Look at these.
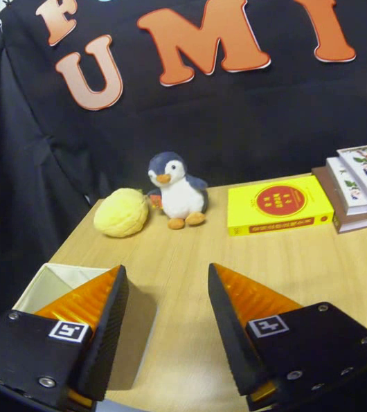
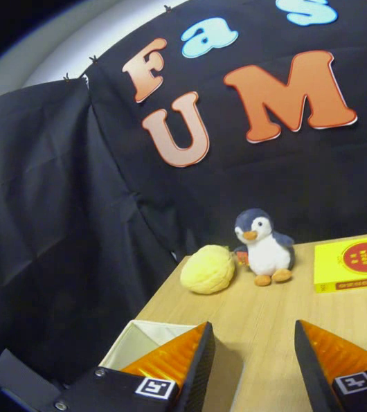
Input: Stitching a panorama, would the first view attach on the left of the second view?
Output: No.
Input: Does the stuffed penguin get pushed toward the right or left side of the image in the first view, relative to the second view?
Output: Left.
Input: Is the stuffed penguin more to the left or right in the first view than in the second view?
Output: Left.
